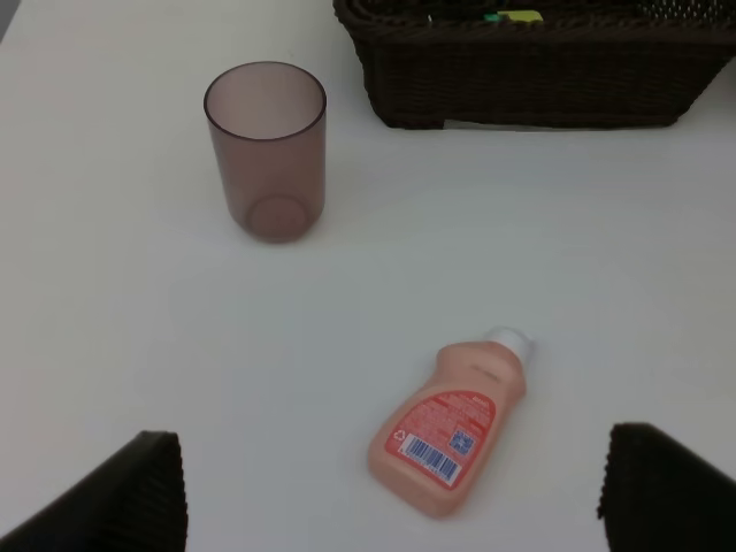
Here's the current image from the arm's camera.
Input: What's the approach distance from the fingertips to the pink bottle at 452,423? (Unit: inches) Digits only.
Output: 8.0
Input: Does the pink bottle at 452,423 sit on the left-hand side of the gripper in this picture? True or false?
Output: False.
